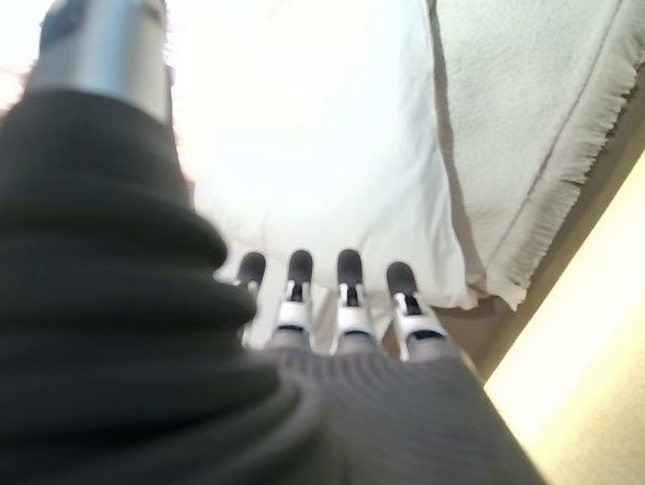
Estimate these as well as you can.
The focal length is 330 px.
What depth does the camera see the point at (638, 443) at? A rough figure will do.
Answer: 512 millimetres
which one closer to camera, the point at (464, 77) or the point at (346, 76)?
Answer: the point at (464, 77)
Find the depth of the point at (637, 379). A rough figure will do.
Answer: 539 millimetres
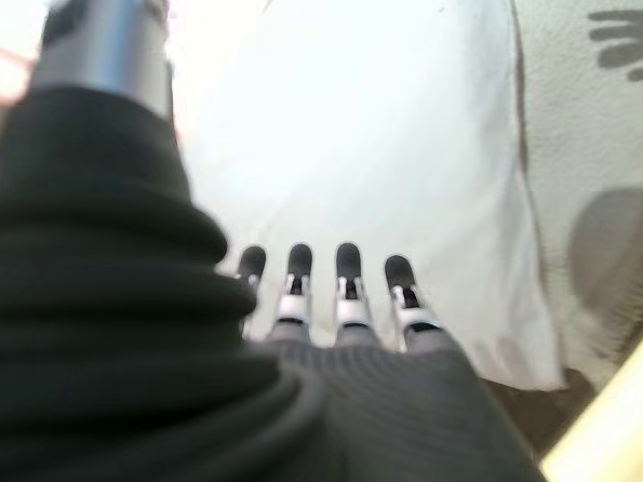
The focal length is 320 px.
What depth does the camera see the point at (441, 9) at? A rough figure will do.
Answer: 415 millimetres
Find the depth of the point at (323, 318). A rough figure will do.
Answer: 459 millimetres
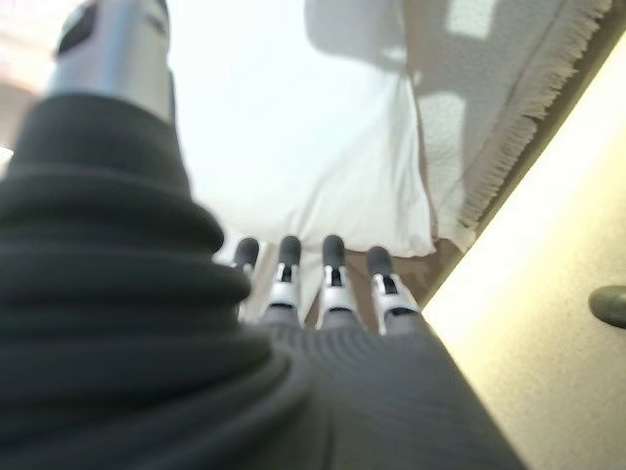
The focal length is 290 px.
What depth does the camera see the point at (351, 24) at? A rough figure will do.
Answer: 303 millimetres
Find the depth of the point at (171, 364). A rough figure will do.
Answer: 48 millimetres
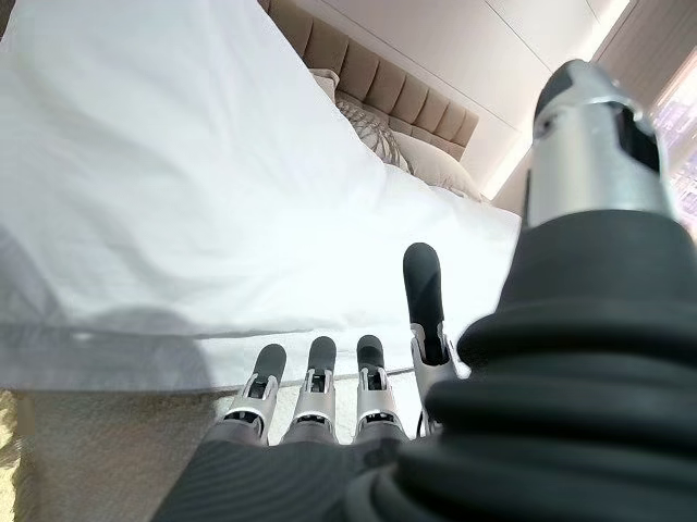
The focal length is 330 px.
What depth does the camera see the point at (516, 182) at? A rough figure will do.
Answer: 2765 millimetres
Find the depth of the point at (439, 182). A rough figure will do.
Answer: 1594 millimetres
